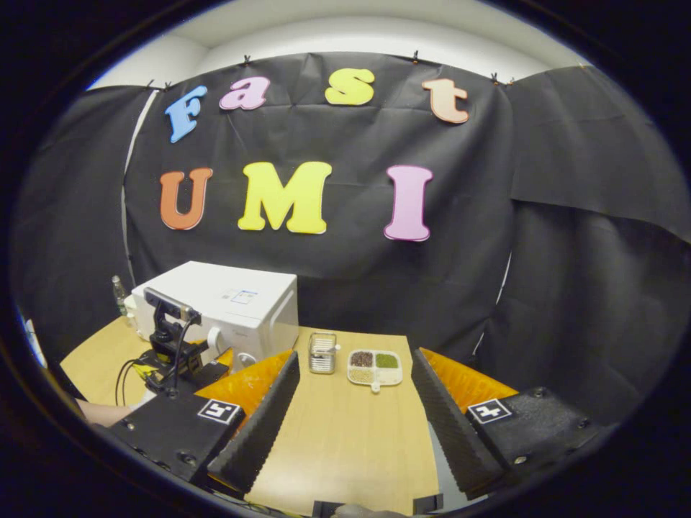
**Question:** Give me the range from the camera to pixel 373,345.
**Answer:** 72 centimeters

**Question:** Estimate the camera's range to pixel 188,258.
**Answer:** 91 centimeters

**Question:** Can you estimate how far pixel 301,411 is from pixel 373,345?
**Answer:** 37 centimeters

